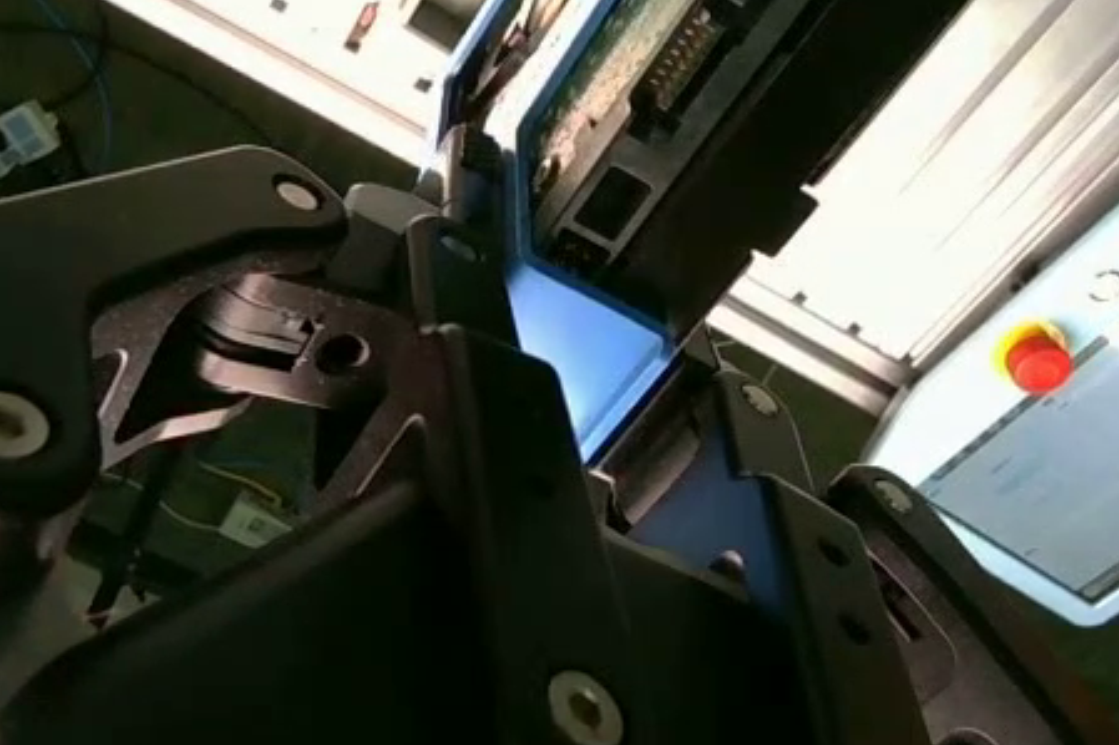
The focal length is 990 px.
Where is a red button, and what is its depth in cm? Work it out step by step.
Position in the image: (1038, 362)
Edges: (1016, 341), (1060, 385)
Span in pixels = √((1060 − 1016)² + (385 − 341)²) = 62 px
Physical span ≈ 3.1 cm
Depth = focal length × physical span ÷ span in pixels = 990 × 3.1 ÷ 62 = 49.5 cm
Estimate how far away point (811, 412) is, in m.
1.596
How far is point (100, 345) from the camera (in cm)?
8.7
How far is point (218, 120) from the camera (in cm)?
137.2
